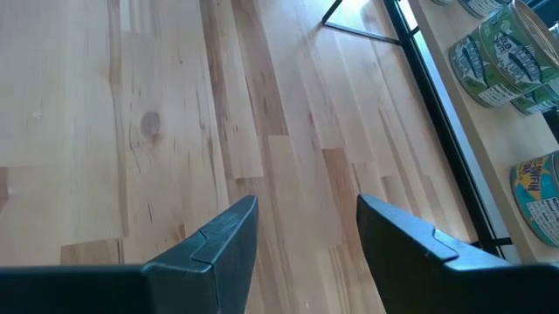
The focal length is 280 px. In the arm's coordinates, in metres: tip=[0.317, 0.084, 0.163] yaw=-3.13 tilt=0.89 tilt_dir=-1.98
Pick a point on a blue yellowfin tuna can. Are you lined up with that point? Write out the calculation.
Blue yellowfin tuna can: pixel (534, 183)
Where the gripper would land, going straight down: (208, 250)
Error right in the picture: about 0.242 m
Error up in the picture: about 0.052 m
Picture right, in the arm's axes = (cos(yaw), sin(yaw)) = (cos(-3.13), sin(-3.13)) = (-1.000, -0.012)
Picture up, in the arm's axes = (-sin(yaw), cos(yaw)) = (0.012, -1.000)
Move = error right * picture right + error up * picture up = 0.242 * (-1.000, -0.012) + 0.052 * (0.012, -1.000) = (-0.241, -0.055) m
Goal = tip + move = (0.317, 0.084) + (-0.241, -0.055) = (0.076, 0.029) m
Length of the move = sqrt((-0.241)^2 + (-0.055)^2) = 0.247 m
Lined up (within 0.02 m)? 0.247 >= 0.02, so no
